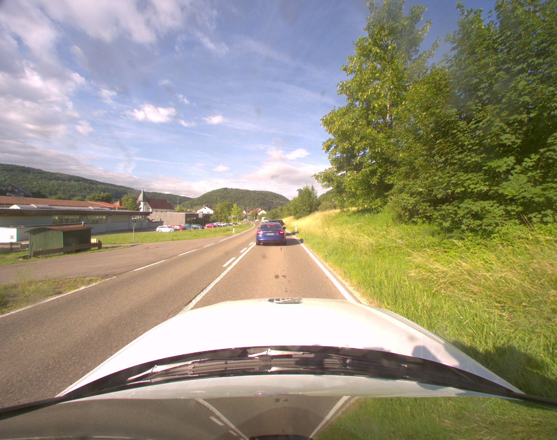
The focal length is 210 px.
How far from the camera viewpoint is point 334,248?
8700mm

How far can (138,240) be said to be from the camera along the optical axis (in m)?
27.4

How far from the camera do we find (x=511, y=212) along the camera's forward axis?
6839mm

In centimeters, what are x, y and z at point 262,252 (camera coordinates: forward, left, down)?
(982, 93, 158)

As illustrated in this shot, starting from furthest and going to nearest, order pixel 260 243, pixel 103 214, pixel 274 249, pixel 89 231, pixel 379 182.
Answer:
pixel 103 214, pixel 89 231, pixel 379 182, pixel 260 243, pixel 274 249

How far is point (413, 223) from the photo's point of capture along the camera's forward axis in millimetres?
9998

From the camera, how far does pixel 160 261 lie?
7.82 metres

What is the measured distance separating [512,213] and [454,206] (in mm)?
1386

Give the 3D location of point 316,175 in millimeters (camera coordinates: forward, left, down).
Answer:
(16046, -2608, -3275)

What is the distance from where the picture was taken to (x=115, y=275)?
235 inches

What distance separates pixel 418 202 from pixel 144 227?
68.8 m

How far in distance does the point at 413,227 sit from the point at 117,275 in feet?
36.8

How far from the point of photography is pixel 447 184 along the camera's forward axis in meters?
7.81

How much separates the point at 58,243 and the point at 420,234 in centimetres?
2137

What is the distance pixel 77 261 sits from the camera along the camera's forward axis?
9.56 meters

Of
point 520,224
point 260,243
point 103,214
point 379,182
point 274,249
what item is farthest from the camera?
point 103,214

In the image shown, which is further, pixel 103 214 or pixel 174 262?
pixel 103 214

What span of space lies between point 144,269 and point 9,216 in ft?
150

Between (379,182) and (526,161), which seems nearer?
(526,161)

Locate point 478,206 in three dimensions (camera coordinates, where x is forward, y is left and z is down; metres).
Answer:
(5.83, -5.48, -0.33)

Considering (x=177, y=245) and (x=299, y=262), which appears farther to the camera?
(x=177, y=245)

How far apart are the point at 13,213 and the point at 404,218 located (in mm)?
51523

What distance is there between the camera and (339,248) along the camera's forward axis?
8.64m
